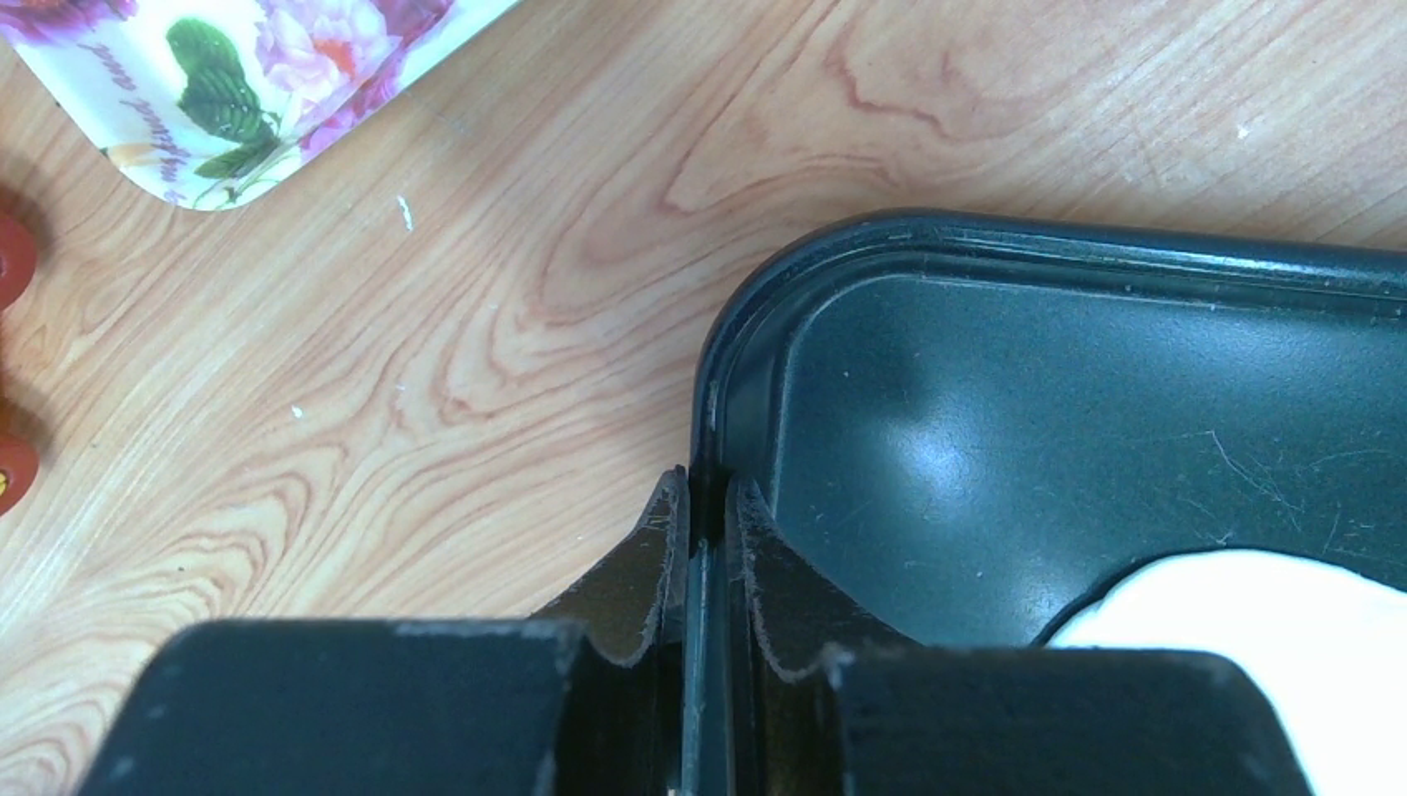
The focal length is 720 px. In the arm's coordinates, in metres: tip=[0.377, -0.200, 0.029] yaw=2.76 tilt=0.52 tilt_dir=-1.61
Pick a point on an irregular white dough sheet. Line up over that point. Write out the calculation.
Irregular white dough sheet: pixel (1301, 621)
Where the gripper would land: (723, 454)
Gap right in the picture ≈ 0.130 m
Gap up in the picture ≈ -0.028 m
Picture right, in the arm's axes = (cos(yaw), sin(yaw)) = (cos(2.76), sin(2.76)) = (-0.928, 0.372)
Picture up, in the arm's axes = (-sin(yaw), cos(yaw)) = (-0.372, -0.928)
Move = gap right × picture right + gap up × picture up = 0.130 × (-0.928, 0.372) + (-0.028) × (-0.372, -0.928) = (-0.110, 0.074) m
Target = tip + move = (0.377, -0.200) + (-0.110, 0.074) = (0.267, -0.126) m
Length of the move = √((-0.110)² + 0.074²) = 0.133 m
Lined up before the move (within 0.02 m)? 0.133 ≥ 0.02, so no
